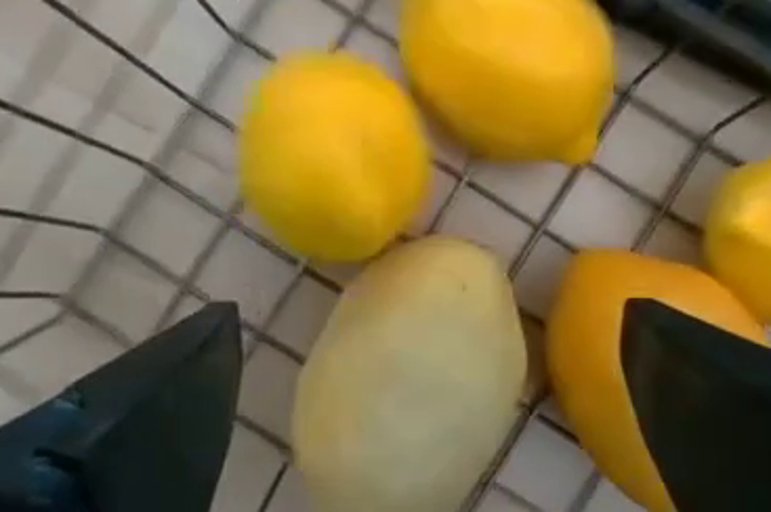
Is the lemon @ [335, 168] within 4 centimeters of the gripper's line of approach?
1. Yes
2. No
1

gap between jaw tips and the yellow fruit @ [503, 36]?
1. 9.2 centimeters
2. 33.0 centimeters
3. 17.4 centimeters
1

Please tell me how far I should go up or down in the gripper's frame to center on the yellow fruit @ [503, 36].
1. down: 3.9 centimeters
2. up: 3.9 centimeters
2

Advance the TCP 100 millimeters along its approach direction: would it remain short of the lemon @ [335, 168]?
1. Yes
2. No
2

